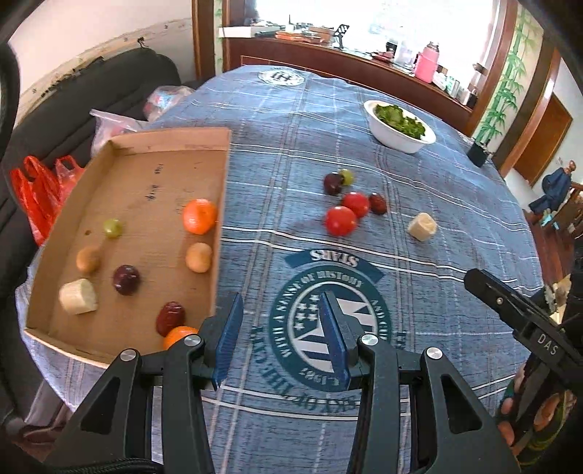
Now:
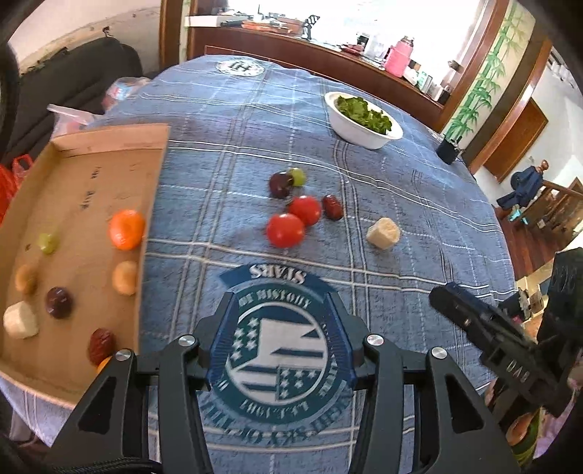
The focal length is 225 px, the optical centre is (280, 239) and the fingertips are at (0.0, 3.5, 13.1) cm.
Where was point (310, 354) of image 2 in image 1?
[362, 328]
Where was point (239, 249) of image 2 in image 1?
[300, 236]
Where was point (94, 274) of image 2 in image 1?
[164, 254]
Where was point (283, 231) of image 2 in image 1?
[339, 221]
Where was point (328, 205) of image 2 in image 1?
[374, 201]
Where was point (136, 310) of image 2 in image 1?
[213, 284]
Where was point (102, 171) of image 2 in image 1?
[165, 168]
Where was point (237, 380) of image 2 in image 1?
[299, 348]
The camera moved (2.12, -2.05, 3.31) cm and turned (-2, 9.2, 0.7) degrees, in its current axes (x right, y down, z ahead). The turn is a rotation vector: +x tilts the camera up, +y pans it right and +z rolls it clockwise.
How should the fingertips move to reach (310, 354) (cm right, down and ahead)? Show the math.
Match in image 1: (362, 328)
Lens distortion: too large to triangulate
Estimated depth: about 16.9 cm
Right of the camera: about 2.5 cm
Down from the camera: about 9.7 cm
Offset = (right, down, depth) - fingertips = (2.5, 9.7, 16.9) - (0.0, 3.5, 13.1) = (2.5, 6.2, 3.8) cm
Would closing now pinch that exact spot? no
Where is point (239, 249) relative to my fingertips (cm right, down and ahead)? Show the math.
Match in image 1: (300, 236)
Lens distortion: small
Corrected for the turn = (300, 236) rotated by (2, -9.2, -0.7) degrees = (264, 228)
Shift in x = 264 - 239 = 25 px
Pixels from centre = 264 - 280 = -16 px
Depth = (focal length * move right - pixels from centre * move ahead) / shift = (225 * 2.12 - (-16) * 3.31) / 25 = (477 - (-52.96)) / 25 = 529.96 / 25 = 21.2 cm
Right of the camera = (x - centre x) * depth / focal length = (239 - 280) * 21.2 / 225 = -3.9 cm
Down from the camera = (y - centre y) * depth / focal length = (249 - 239) * 21.2 / 225 = 0.9 cm
Offset = (right, down, depth) - fingertips = (-3.9, 0.9, 21.2) - (0.0, 3.5, 13.1) = (-3.9, -2.6, 8.1) cm
Would closing now pinch that exact spot? no
